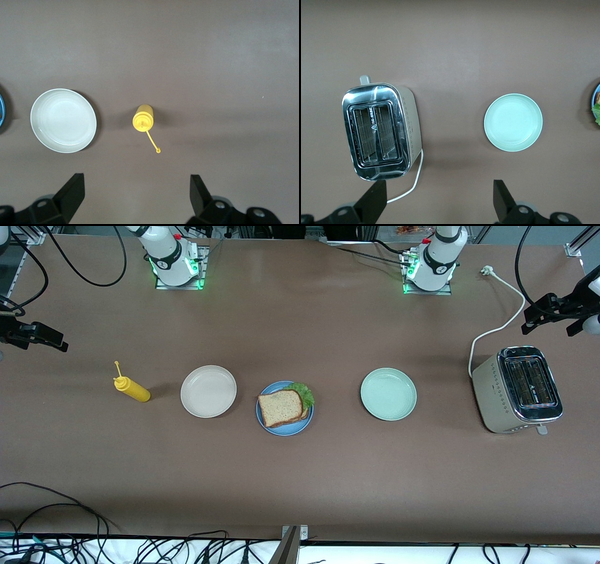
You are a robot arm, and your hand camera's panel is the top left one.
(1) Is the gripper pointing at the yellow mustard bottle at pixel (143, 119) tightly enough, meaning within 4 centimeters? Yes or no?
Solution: Yes.
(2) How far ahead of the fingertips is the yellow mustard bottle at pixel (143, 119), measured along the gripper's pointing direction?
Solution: Estimated 242 millimeters.
